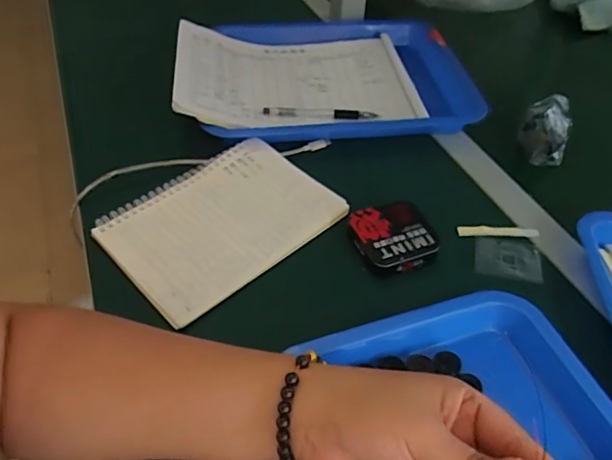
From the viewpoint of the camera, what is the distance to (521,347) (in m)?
0.40

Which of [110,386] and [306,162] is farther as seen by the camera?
[306,162]

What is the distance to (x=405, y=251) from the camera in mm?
457

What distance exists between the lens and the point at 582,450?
36.9cm

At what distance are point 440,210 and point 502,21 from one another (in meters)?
0.52

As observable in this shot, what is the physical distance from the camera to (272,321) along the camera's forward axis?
44.1 cm

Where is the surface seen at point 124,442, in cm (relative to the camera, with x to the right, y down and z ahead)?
(-11.3, 13.2, 32.1)

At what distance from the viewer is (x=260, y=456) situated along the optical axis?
0.985ft

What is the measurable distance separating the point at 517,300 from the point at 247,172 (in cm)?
28.5

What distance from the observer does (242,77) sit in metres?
0.62

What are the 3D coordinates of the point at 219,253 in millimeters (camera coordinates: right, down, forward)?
(-78, 21, 466)

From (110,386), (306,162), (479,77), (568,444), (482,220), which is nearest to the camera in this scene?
(110,386)

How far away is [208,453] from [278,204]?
9.88 inches

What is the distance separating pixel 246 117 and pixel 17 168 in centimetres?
139.9

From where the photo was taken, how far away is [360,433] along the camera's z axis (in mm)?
263

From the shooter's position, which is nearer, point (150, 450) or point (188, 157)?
point (150, 450)

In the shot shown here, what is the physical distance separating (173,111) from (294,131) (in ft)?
0.43

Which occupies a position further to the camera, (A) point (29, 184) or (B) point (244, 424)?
(A) point (29, 184)

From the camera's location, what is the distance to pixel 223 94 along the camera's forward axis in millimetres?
590

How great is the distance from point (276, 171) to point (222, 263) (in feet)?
0.42

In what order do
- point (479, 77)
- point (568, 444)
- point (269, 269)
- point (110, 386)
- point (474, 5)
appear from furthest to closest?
point (479, 77) → point (474, 5) → point (269, 269) → point (568, 444) → point (110, 386)

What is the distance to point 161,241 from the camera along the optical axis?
471 mm

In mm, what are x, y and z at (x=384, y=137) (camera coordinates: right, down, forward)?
(89, -104, 584)
